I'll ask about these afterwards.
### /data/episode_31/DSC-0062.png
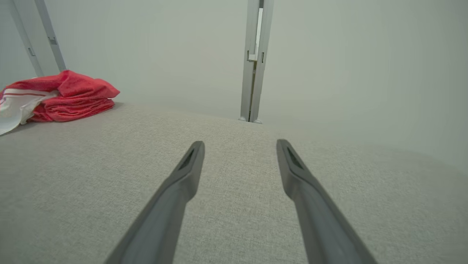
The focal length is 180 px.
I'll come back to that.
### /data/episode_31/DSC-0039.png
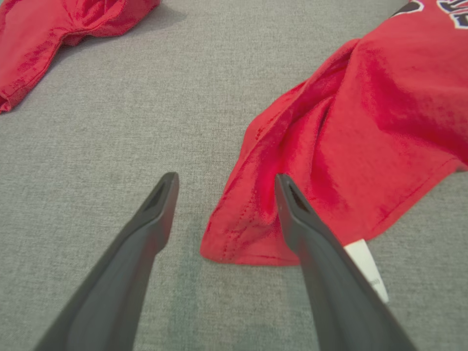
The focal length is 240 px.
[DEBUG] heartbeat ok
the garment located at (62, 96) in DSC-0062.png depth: 39.8 cm
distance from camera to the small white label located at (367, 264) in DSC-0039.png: 12.1 cm
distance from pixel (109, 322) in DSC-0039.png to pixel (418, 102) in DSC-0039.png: 17.8 cm
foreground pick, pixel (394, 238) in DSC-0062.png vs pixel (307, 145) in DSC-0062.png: pixel (394, 238) in DSC-0062.png
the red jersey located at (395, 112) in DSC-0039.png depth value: 14.8 cm
